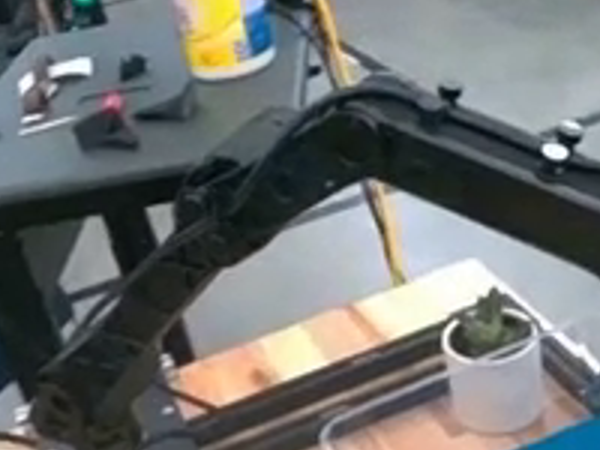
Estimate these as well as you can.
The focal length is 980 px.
What distance is the surface at (x=19, y=172) from the camera at? Report lengths in centimetres. Roughly is fine.
110 cm
Could you tell me how far apart the surface at (x=109, y=310) and the surface at (x=451, y=64) really are? Report lengths in centimetres. Roughly is fine.
367 cm
What is the depth value of the surface at (x=589, y=229)? Report lengths in centimetres. Roughly is fine.
44 cm
Give me the range from the camera to the surface at (x=109, y=310). Report lengths in centimetres. Roughly is fine.
65 cm
Give me the range from the camera to the surface at (x=571, y=346). Report lengths in centimetres. Roughly is fine.
79 cm
